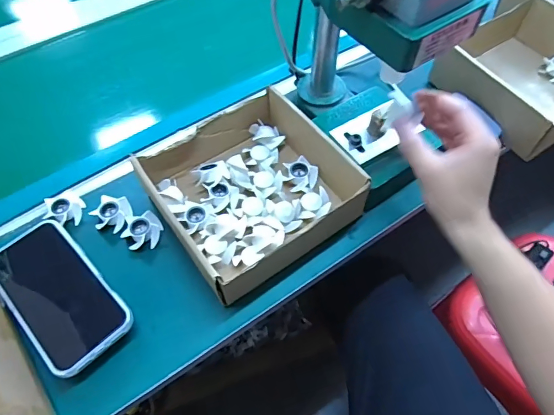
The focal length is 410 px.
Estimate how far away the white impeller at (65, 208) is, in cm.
49.2
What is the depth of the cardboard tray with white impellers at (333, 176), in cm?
48.0
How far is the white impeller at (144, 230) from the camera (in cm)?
47.6
